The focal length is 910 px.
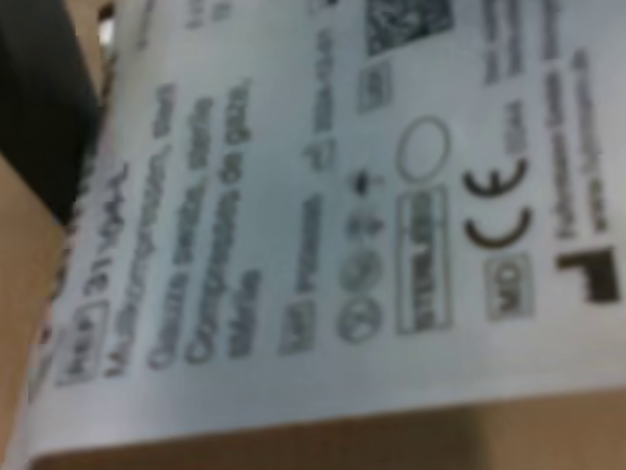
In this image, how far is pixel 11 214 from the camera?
111 millimetres

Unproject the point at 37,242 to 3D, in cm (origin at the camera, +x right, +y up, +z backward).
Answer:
(-3.3, -0.1, -11.0)

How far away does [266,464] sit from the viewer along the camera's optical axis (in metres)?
0.100

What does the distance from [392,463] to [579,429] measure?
0.90 inches

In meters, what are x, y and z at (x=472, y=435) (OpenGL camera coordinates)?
(0.018, -0.023, -0.105)

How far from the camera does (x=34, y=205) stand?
0.112 m

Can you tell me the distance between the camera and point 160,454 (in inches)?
3.88

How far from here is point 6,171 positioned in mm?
114

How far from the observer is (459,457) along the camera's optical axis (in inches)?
4.06

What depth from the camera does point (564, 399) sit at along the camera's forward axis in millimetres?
109

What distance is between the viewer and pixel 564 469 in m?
0.104
